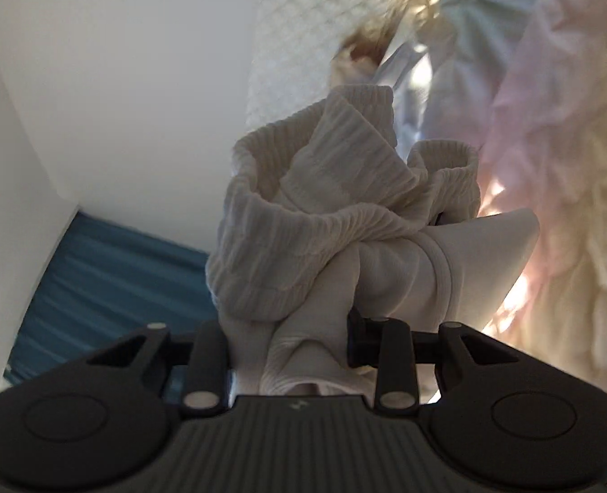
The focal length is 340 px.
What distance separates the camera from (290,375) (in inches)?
3.70

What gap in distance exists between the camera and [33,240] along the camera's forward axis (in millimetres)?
1761

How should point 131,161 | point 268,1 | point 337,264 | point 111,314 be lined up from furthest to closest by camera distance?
point 111,314, point 131,161, point 268,1, point 337,264

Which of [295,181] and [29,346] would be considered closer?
[295,181]

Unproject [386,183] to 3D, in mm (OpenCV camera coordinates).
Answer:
(30, -22, 116)

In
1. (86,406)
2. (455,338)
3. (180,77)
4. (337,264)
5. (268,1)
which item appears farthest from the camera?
(180,77)

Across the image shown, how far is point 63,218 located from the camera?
2000mm

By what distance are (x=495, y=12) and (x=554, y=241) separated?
29.8 cm

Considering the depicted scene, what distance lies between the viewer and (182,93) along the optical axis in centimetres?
112.0

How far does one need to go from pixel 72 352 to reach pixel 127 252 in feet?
2.594

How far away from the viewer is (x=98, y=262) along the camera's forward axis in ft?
6.586

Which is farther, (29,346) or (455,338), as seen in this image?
(29,346)

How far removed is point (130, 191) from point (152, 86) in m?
0.833

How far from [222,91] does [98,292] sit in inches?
63.36

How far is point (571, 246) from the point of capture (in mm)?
204

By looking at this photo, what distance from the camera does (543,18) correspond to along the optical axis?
0.694 ft

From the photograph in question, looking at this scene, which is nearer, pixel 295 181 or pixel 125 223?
pixel 295 181

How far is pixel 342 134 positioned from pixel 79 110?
1709 mm

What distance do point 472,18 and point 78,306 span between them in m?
2.404

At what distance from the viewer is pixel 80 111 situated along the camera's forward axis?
126.9cm

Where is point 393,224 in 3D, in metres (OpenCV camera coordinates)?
(0.032, -0.008, 0.116)

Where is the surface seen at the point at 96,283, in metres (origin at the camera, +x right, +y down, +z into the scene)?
(-1.389, 0.269, 1.940)

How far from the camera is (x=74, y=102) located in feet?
4.028
